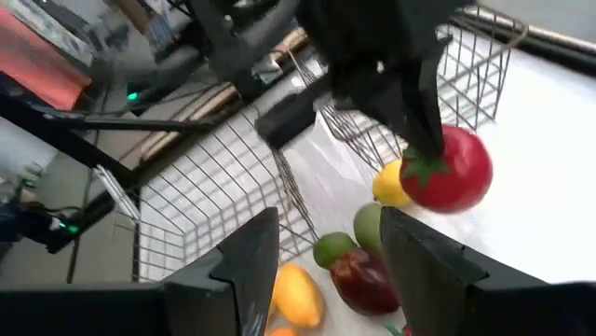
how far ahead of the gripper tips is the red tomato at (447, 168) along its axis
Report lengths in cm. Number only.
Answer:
11.3
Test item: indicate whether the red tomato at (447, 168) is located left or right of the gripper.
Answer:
right
